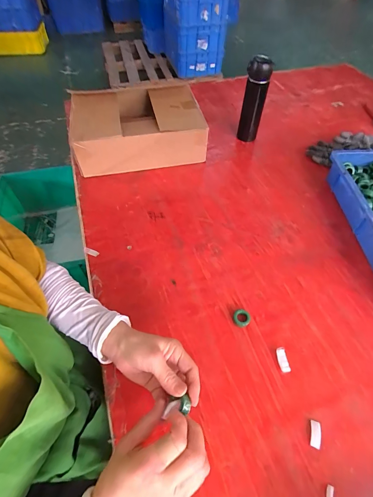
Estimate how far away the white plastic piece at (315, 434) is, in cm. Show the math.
Edge pixels: (315, 420), (315, 449)
Real span ≈ 4.3 cm
Span in the image = 449 - 420 = 29 px
Focal length ≈ 270 px
Depth = focal length · real span / span in the image = 270 · 4.3 / 29 = 40.0 cm
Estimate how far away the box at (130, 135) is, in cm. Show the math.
Edge pixels: (68, 136), (206, 123)
Real span ≈ 39.0 cm
Span in the image = √((206 - 68)² + (136 - 123)²) = 139 px
Depth = focal length · real span / span in the image = 270 · 39.0 / 139 = 75.8 cm
